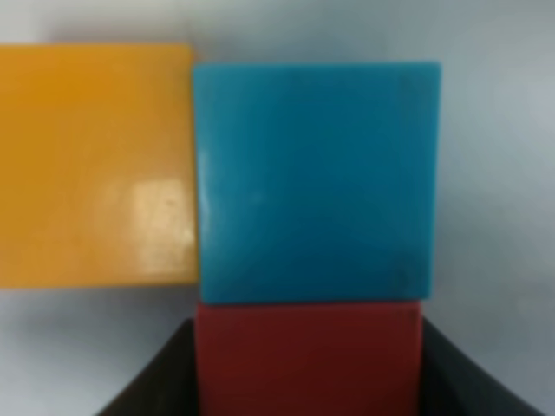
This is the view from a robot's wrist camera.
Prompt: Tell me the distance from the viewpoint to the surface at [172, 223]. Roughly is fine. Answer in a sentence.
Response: In this image, the depth of the surface at [172, 223] is roughly 10 cm.

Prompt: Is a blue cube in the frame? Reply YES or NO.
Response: YES

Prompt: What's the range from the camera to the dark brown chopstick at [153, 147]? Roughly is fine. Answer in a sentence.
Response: I can't find the dark brown chopstick in this picture.

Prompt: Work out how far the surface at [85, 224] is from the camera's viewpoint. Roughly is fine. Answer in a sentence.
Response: In camera coordinates, the surface at [85, 224] has a depth of 10 cm.

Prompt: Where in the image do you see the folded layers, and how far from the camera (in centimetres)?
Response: The camera can't see the folded layers from here.

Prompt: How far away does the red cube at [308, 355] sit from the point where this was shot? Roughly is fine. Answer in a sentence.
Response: The distance from the camera to the red cube at [308, 355] comes out to 10 cm.

